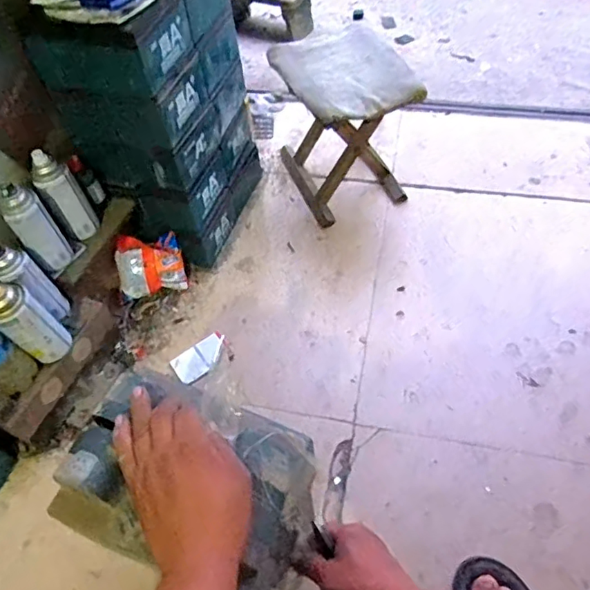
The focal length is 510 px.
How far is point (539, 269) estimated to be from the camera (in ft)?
3.319

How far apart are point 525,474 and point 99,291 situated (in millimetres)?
804

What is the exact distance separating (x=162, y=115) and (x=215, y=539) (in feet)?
2.113

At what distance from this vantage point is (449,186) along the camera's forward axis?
116.4 centimetres

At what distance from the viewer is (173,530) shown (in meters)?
0.395

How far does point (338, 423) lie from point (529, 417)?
315mm

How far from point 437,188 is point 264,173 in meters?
0.407

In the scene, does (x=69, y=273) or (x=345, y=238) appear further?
(x=345, y=238)

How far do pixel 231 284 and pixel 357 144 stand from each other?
1.258 feet

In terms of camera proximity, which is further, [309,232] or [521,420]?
[309,232]

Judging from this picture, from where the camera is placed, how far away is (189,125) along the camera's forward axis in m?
0.883

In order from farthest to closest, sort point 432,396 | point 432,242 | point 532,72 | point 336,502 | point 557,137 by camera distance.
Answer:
point 532,72, point 557,137, point 432,242, point 432,396, point 336,502

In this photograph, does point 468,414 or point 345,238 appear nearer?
point 468,414

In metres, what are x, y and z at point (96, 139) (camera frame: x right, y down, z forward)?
(-0.340, -0.266, 0.879)

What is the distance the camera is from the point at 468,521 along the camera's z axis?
75.7 centimetres

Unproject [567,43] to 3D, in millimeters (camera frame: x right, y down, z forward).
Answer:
(857, -789, 1612)

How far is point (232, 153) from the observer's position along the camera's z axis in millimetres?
1082

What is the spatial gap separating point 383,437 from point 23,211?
662 mm

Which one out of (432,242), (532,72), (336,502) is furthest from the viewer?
(532,72)

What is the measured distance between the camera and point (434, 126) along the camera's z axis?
50.96 inches

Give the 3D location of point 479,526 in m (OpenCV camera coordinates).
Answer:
(0.270, 0.338, 0.751)

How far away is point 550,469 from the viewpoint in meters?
0.798

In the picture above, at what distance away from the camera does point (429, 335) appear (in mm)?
941
